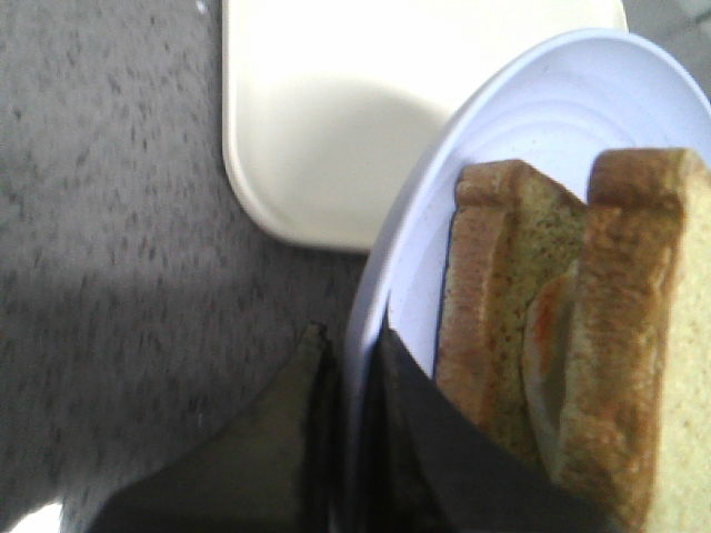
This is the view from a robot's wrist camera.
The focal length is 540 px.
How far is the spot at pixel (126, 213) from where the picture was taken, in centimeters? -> Roughly 18.0 cm from the viewpoint.
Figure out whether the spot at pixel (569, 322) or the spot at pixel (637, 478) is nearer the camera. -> Should be the spot at pixel (637, 478).
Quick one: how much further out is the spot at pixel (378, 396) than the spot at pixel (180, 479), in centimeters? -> Just about 3.7 cm.
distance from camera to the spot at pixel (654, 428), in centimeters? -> Maybe 11.4 cm.
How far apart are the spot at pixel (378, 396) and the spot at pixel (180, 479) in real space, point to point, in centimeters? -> About 4.4 cm, straight-line.
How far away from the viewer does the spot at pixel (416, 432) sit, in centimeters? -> I'd estimate 7.6 cm.
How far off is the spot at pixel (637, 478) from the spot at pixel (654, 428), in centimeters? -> Best guess: 1.1 cm.
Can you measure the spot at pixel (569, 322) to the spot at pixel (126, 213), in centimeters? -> Roughly 14.3 cm.
